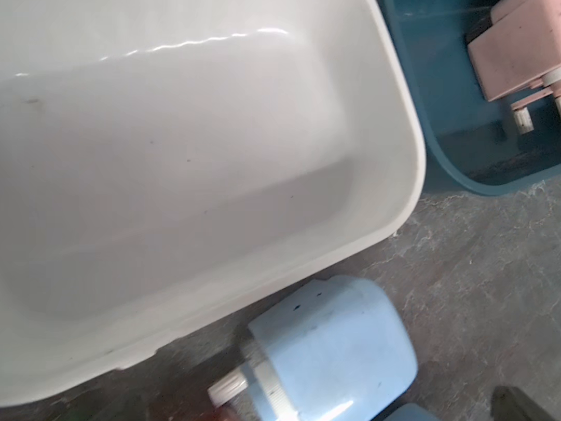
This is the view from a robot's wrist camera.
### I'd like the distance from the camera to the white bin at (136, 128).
Approximately 218 millimetres

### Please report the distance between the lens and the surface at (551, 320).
Approximately 282 millimetres

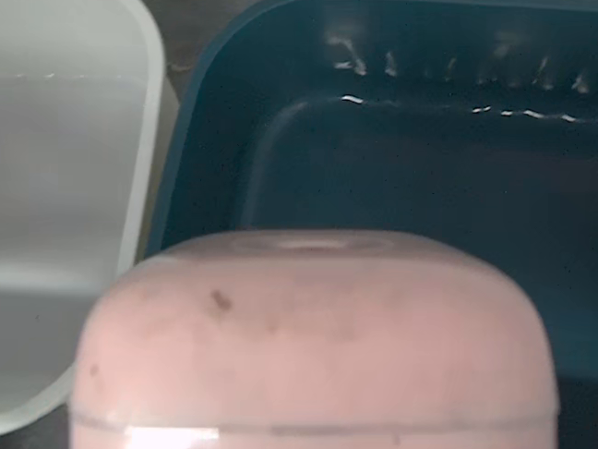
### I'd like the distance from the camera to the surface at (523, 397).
Approximately 73 millimetres

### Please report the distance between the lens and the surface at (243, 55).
Approximately 237 millimetres

